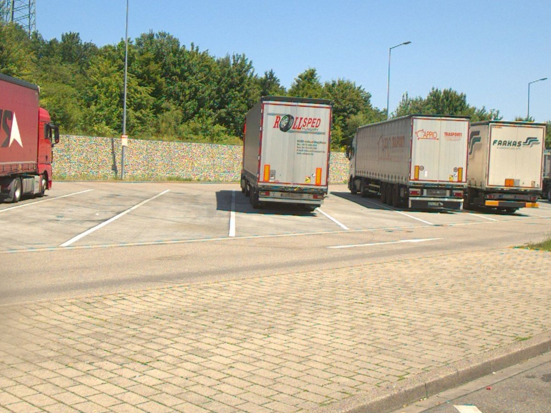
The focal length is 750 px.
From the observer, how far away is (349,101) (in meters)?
71.1

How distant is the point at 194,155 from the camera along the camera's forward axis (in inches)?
2090

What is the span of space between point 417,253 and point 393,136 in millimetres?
21337

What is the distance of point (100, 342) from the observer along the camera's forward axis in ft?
20.4

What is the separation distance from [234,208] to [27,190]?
25.1ft

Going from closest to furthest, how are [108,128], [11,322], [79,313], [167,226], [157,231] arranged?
[11,322] < [79,313] < [157,231] < [167,226] < [108,128]

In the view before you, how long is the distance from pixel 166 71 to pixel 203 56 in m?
4.34

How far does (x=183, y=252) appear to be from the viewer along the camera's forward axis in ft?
47.7

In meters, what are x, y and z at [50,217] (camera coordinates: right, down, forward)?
(-6.42, 0.30, 21.23)

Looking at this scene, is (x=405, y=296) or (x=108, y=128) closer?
(x=405, y=296)

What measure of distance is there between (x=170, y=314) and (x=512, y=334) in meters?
3.29

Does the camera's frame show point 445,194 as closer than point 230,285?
No

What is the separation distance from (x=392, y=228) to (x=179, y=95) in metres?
35.0

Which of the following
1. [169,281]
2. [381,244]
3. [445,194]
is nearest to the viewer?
[169,281]

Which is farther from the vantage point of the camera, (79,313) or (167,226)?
(167,226)

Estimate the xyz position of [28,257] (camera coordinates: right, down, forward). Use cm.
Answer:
(-437, 87, 1313)

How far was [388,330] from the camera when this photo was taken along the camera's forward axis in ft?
23.3

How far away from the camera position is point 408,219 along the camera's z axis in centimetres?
2779

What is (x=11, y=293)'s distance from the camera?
29.3 feet

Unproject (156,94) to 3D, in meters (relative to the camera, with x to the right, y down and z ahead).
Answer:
(-8.85, -7.92, 55.11)

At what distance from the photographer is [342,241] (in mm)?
18055

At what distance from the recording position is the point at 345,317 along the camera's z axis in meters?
7.74

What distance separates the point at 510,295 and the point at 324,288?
2304mm
